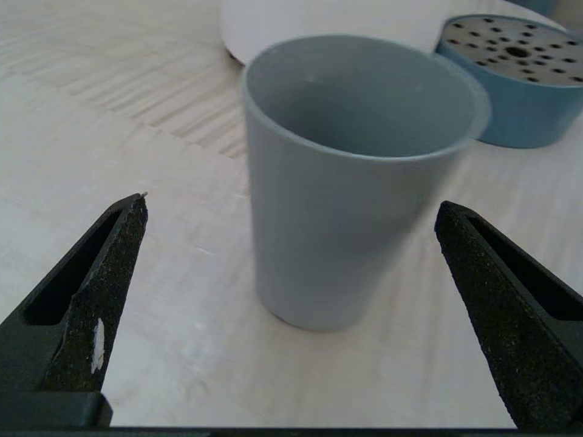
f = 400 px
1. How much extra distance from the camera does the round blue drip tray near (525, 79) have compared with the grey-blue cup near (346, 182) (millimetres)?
Approximately 179 millimeters
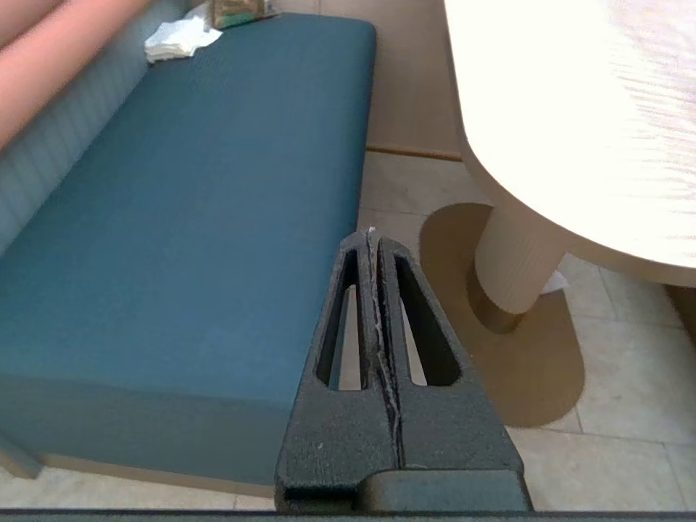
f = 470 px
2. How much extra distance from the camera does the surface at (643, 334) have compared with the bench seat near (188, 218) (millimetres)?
Approximately 581 millimeters
